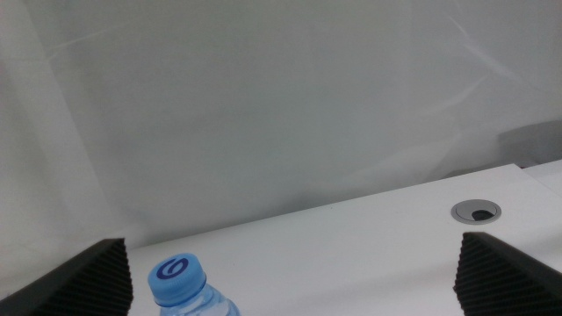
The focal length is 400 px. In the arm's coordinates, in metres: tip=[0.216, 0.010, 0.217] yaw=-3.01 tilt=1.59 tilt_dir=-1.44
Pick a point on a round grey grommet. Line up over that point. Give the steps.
Round grey grommet: pixel (475, 211)
Where the gripper would land: below the picture
Error right in the picture ≈ 0.189 m
Error up in the picture ≈ 0.336 m
Picture right, in the arm's axes = (cos(yaw), sin(yaw)) = (cos(-3.01), sin(-3.01)) = (-0.991, -0.131)
Picture up, in the arm's axes = (-sin(yaw), cos(yaw)) = (0.131, -0.991)
Move = error right × picture right + error up × picture up = 0.189 × (-0.991, -0.131) + 0.336 × (0.131, -0.991) = (-0.143, -0.358) m
Target = tip + move = (0.216, 0.010) + (-0.143, -0.358) = (0.073, -0.348) m
Distance to move = √((-0.143)² + (-0.358)²) = 0.386 m
Lined up to begin with (within 0.02 m)? 0.386 ≥ 0.02, so no
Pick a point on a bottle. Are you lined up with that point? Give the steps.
Bottle: pixel (186, 298)
Where the gripper would land: below the picture
Error right in the picture ≈ -0.075 m
Error up in the picture ≈ 0.084 m
Picture right, in the arm's axes = (cos(yaw), sin(yaw)) = (cos(-3.01), sin(-3.01)) = (-0.991, -0.131)
Picture up, in the arm's axes = (-sin(yaw), cos(yaw)) = (0.131, -0.991)
Move = error right × picture right + error up × picture up = -0.075 × (-0.991, -0.131) + 0.084 × (0.131, -0.991) = (0.085, -0.073) m
Target = tip + move = (0.216, 0.010) + (0.085, -0.073) = (0.301, -0.063) m
Distance to move = √(0.085² + (-0.073)²) = 0.112 m
Lined up (within 0.02 m)? 0.112 ≥ 0.02, so no
